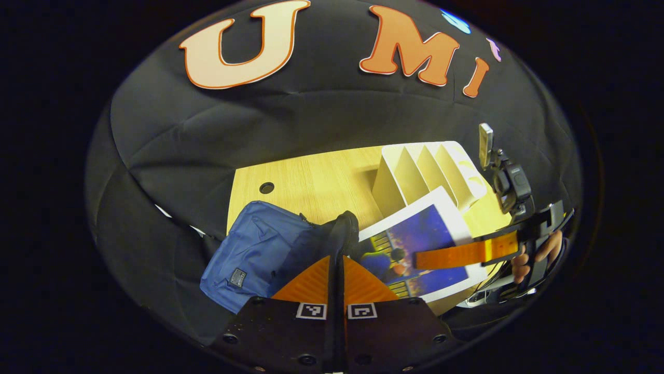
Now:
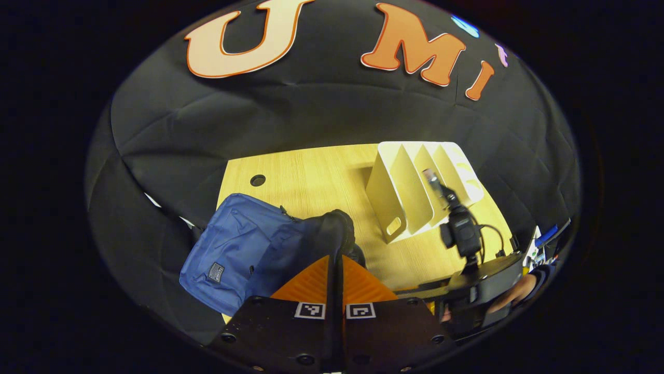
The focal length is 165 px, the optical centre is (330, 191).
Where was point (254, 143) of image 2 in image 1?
[261, 151]
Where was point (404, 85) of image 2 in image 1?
[403, 88]
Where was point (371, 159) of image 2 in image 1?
[376, 162]
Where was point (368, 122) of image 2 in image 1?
[370, 126]
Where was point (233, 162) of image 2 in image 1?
[241, 171]
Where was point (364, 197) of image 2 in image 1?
[371, 199]
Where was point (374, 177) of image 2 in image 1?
[379, 179]
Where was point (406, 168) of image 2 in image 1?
[410, 169]
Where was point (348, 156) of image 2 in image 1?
[353, 160]
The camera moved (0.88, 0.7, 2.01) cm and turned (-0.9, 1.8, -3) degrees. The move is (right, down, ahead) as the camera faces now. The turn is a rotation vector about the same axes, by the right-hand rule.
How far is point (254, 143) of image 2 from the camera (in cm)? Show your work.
Match in image 1: (261, 151)
Lens distortion: too large to triangulate
Depth ≈ 53.9 cm
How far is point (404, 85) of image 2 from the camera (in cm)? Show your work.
Match in image 1: (403, 88)
Lens distortion: too large to triangulate
Depth ≈ 40.0 cm
